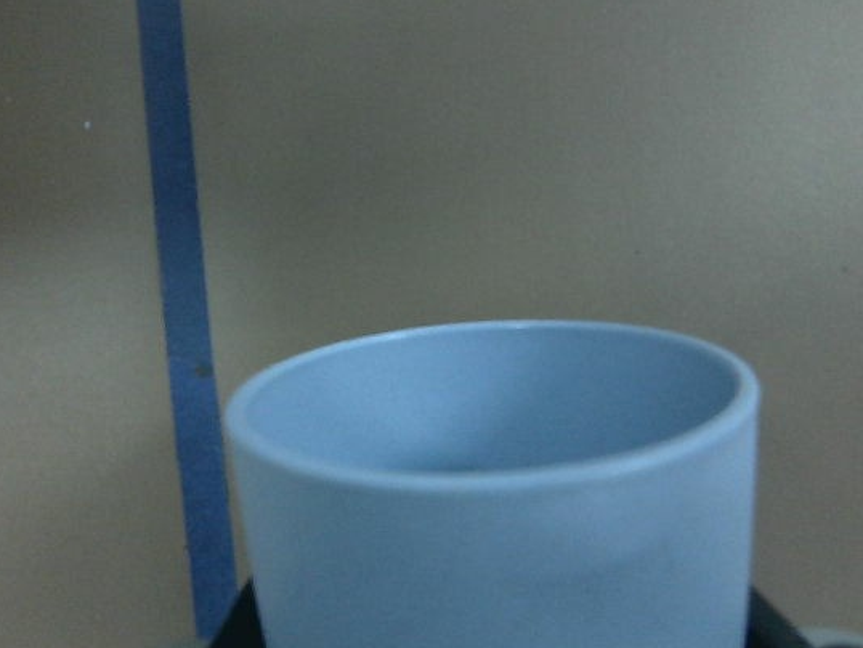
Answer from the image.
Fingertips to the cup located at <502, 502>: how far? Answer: The gap is 6.9 cm.
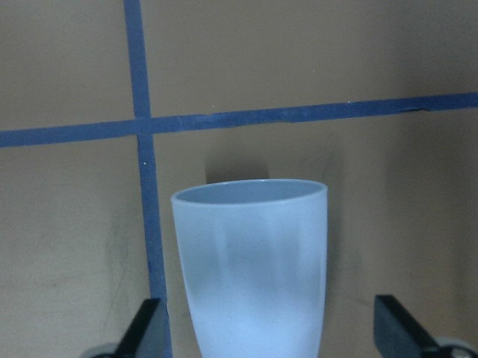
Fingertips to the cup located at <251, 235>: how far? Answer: The gap is 4.0 cm.
